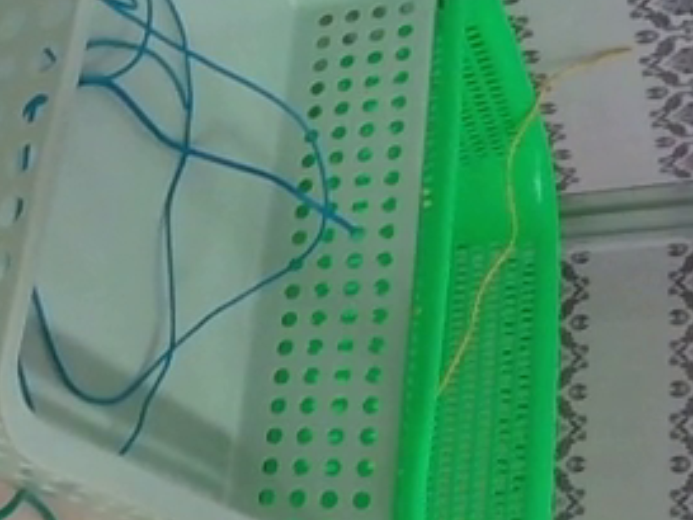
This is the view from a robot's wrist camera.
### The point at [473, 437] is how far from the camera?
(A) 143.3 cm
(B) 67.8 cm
(B)

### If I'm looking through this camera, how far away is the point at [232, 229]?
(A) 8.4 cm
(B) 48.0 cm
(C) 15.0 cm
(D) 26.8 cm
(B)

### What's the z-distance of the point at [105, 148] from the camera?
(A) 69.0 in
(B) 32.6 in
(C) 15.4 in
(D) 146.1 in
(C)

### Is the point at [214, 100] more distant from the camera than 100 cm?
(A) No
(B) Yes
(A)

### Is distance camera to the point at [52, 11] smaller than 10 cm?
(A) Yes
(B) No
(B)

